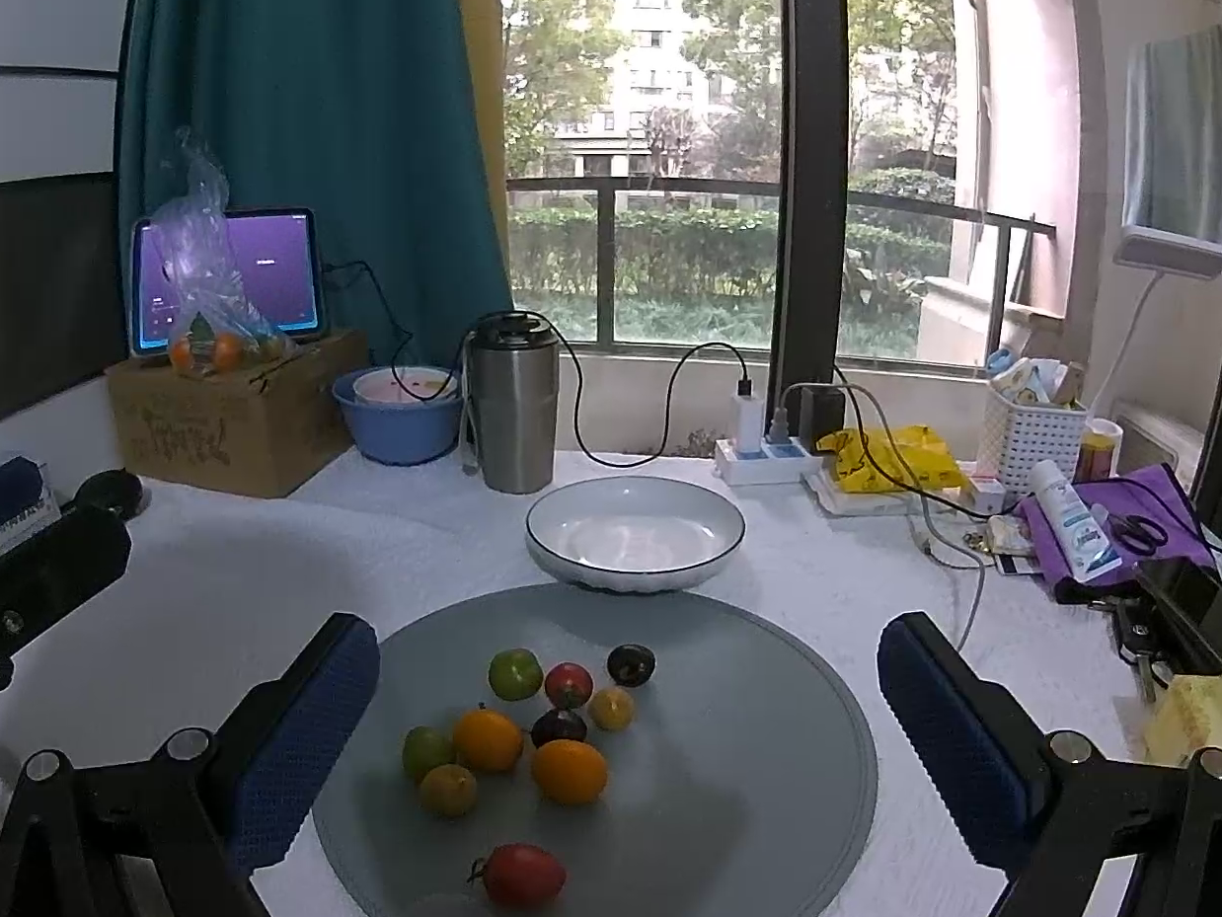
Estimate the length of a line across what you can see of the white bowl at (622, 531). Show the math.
Real span ~ 17.5 cm
Edge pixels: (526, 534), (743, 534)
Apparent span = 743 - 526 = 217 px
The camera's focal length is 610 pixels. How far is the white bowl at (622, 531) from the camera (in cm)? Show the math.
Depth = focal length * real span / apparent span = 610 * 17.5 / 217 = 49.2 cm
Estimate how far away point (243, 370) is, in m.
0.52
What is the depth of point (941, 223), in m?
2.02
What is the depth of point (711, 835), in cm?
24.5
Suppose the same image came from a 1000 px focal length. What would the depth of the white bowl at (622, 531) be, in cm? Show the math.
Depth = focal length * real span / apparent span = 1000 * 17.5 / 217 = 80.6 cm
